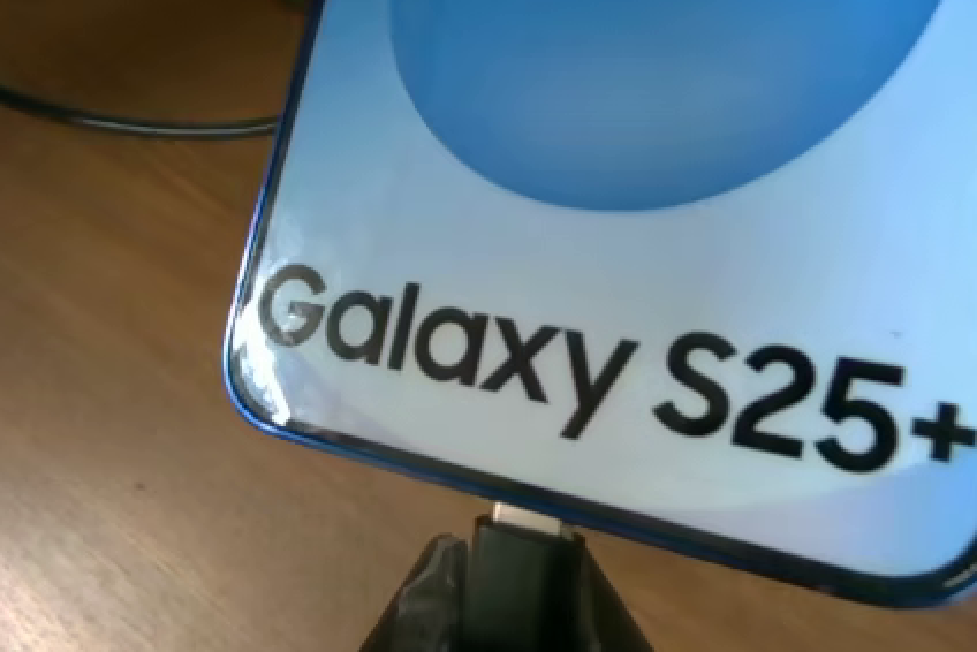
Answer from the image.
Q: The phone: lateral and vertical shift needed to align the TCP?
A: right 1.2 cm / up 4.1 cm
